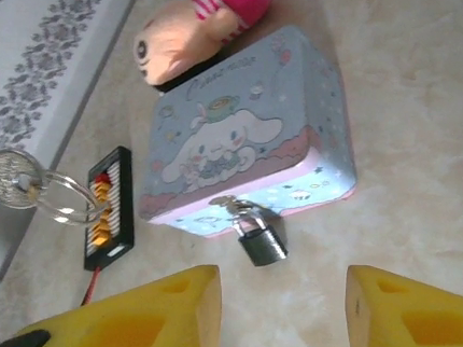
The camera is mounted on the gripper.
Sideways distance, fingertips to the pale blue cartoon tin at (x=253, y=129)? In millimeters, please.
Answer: 20 mm to the left.
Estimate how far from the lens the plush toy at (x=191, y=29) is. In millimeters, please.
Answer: Around 456 mm.
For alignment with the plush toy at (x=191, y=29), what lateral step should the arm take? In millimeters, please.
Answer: 96 mm to the left.
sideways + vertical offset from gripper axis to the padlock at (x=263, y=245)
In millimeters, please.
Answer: 14 mm to the left, 156 mm down.
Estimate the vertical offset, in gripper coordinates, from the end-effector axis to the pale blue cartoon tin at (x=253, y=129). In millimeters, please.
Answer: 68 mm down.
